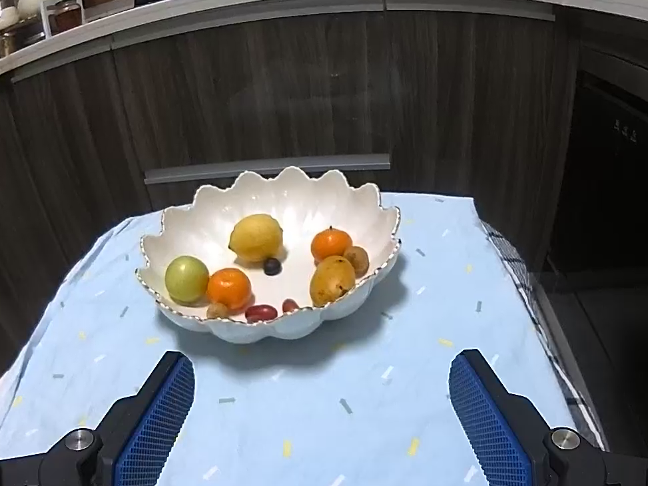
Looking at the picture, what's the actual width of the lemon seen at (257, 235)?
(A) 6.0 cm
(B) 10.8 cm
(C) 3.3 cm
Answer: A
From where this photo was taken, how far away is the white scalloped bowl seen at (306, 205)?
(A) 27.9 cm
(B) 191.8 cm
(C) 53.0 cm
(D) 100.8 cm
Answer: C
